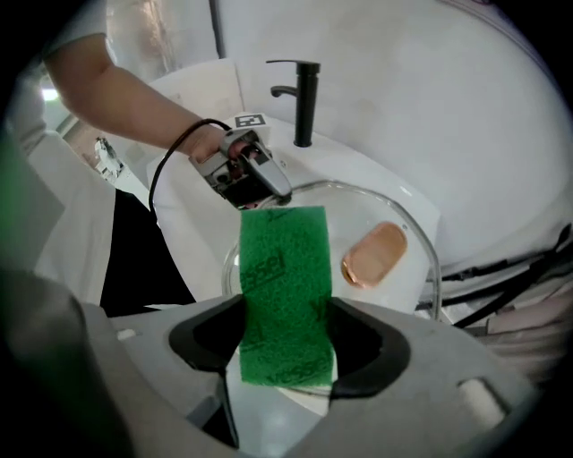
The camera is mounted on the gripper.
far object the lid at column 394, row 210 vs the sponge at column 286, row 287 ... the lid
depth of the spot at column 283, row 319 ... 9.1 centimeters
the spot at column 250, row 303 camera range ... 9.5 centimeters
the spot at column 187, row 272 depth ... 16.9 centimeters
greater camera distance (the spot at column 178, row 268, the spot at column 260, row 213) ... the spot at column 178, row 268
